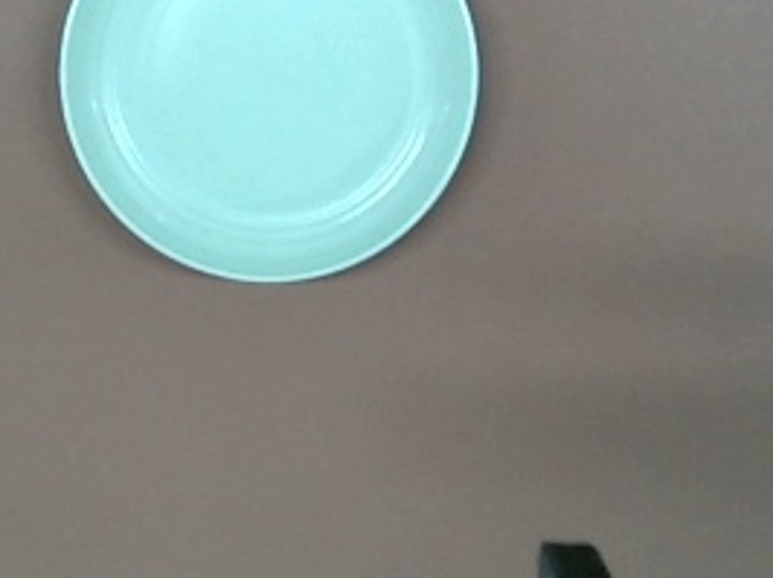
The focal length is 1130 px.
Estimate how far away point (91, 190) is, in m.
0.572
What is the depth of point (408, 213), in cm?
55.1
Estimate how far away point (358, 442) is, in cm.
58.9
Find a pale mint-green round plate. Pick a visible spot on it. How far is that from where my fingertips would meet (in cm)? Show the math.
Where the fingertips would meet: at (218, 567), depth: about 16.4 cm
Pale mint-green round plate: at (268, 59), depth: about 55.6 cm
Forward = object depth - fingertip depth = 55.6 - 16.4 = 39.2 cm
Right of the fingertips: about -0.1 cm
Down from the fingertips: about -10.9 cm
Distance = sqrt(forward^2 + right^2 + down^2) = sqrt(39.2^2 + (-0.1)^2 + (-10.9)^2) = 40.7 cm
